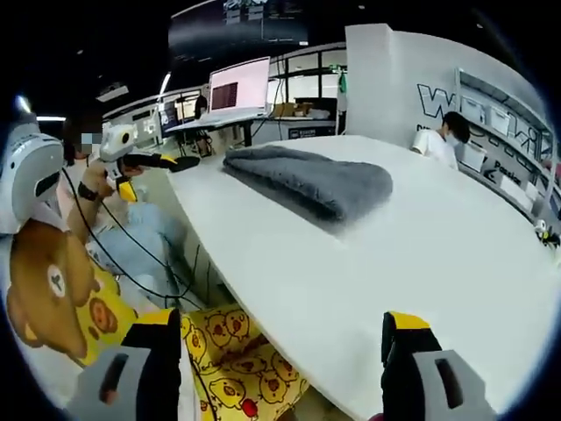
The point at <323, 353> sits 110 mm from the camera.
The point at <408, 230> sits 229 mm from the camera.
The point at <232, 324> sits 359 mm from the camera.
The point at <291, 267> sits 183 mm from the camera.
